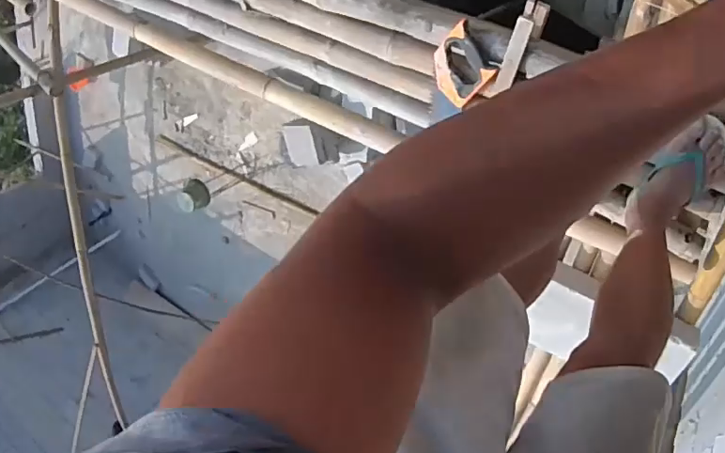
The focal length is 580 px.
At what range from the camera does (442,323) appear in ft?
2.020

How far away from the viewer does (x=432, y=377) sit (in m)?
0.570

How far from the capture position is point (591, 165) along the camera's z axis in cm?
25.5

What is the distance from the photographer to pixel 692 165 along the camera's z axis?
0.849 m

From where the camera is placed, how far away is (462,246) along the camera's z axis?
257 mm

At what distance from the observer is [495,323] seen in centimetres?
64.2

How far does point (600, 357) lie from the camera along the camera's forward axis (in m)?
0.648

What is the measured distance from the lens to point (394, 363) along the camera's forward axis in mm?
233

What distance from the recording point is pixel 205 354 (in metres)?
0.214
